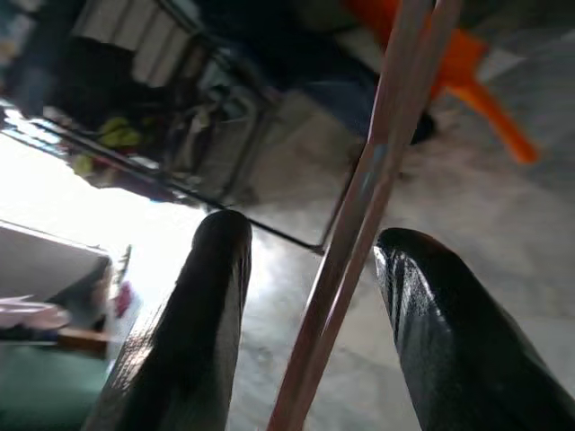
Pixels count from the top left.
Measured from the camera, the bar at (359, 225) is 0.102 m away.
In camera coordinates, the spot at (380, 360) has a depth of 0.857 m.
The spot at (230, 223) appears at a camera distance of 0.086 m.
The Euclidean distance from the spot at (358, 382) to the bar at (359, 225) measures 0.885 m.
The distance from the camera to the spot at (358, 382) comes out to 0.877 m.
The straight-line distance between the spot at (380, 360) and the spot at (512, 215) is 0.444 m.
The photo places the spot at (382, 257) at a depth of 0.092 m.
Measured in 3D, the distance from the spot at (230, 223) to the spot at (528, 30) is 1.113 m.
